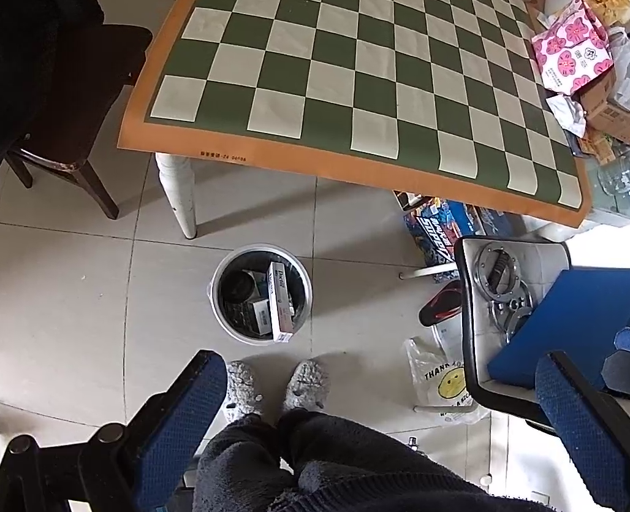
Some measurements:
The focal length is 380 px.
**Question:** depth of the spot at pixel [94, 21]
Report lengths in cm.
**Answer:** 78.8 cm

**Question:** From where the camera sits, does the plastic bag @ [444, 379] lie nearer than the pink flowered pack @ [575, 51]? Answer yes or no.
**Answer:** No

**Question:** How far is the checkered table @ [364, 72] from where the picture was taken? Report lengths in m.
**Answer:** 0.560 m

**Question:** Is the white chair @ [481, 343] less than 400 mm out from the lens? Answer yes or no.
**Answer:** No

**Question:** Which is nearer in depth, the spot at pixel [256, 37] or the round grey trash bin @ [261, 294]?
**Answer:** The spot at pixel [256, 37]

